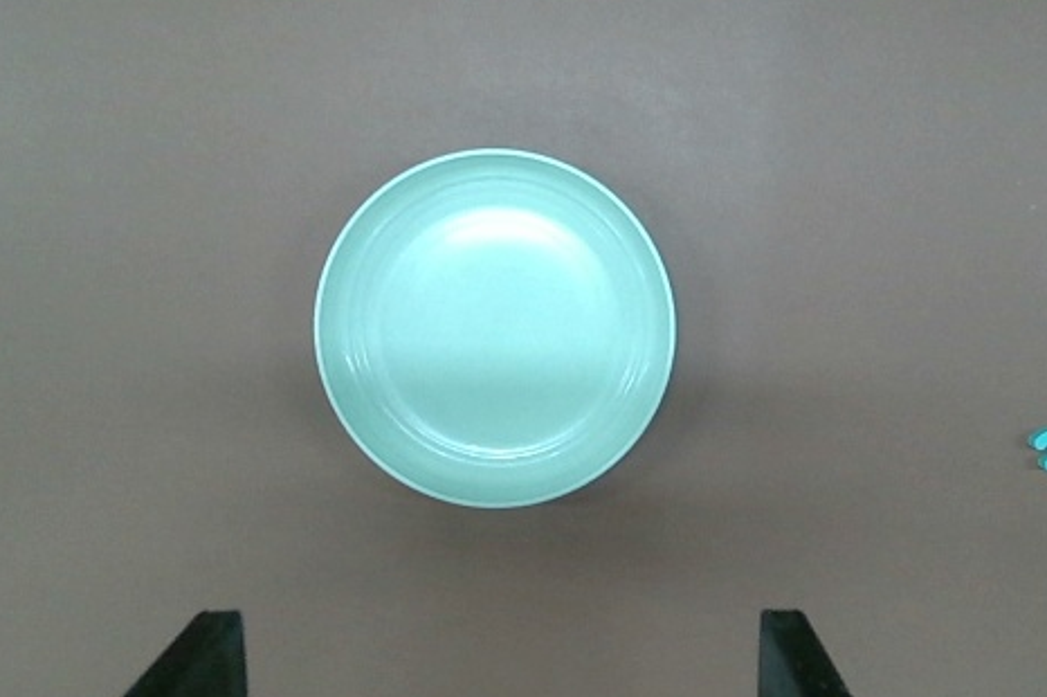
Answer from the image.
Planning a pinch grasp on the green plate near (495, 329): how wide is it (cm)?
19.7
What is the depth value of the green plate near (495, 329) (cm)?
49.8
